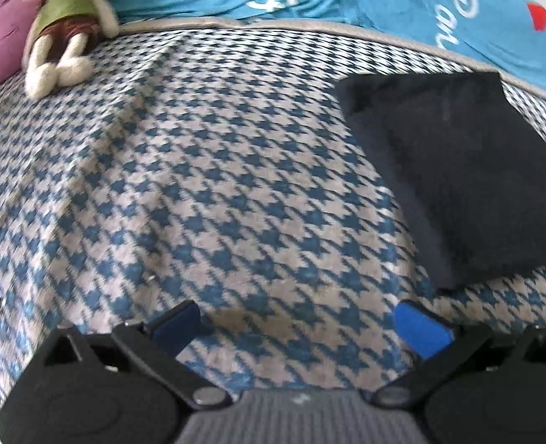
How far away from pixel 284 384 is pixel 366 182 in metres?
0.15

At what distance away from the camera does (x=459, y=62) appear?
37.0cm

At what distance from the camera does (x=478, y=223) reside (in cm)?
18.6

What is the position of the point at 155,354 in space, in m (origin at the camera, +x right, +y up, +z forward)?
(-0.033, -0.035, 0.075)

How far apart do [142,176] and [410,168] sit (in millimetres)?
201

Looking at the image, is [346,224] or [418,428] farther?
[346,224]

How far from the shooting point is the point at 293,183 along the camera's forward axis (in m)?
0.21

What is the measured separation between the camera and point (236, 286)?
165 millimetres

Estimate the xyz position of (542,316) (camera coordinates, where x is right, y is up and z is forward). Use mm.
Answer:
(180, -64, 143)

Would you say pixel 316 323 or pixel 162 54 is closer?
pixel 316 323

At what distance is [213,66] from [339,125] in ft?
0.54

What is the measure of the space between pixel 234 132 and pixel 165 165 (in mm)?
64

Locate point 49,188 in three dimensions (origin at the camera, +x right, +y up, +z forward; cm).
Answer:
(-18.7, 2.9, 21.0)

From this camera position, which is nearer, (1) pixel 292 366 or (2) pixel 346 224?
(1) pixel 292 366

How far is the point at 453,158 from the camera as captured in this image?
22.3cm

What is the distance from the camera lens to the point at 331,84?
0.29 m

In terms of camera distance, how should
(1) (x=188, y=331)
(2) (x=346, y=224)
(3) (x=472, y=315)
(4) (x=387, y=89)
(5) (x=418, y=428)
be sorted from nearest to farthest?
(5) (x=418, y=428) < (1) (x=188, y=331) < (3) (x=472, y=315) < (2) (x=346, y=224) < (4) (x=387, y=89)

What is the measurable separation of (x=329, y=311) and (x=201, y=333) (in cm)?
6.8

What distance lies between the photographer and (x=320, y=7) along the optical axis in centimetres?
38.5

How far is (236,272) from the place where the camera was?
0.560ft

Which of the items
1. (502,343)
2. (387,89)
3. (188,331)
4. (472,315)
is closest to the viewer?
(502,343)

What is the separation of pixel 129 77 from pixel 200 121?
0.475 ft

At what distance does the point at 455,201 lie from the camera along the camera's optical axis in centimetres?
19.8
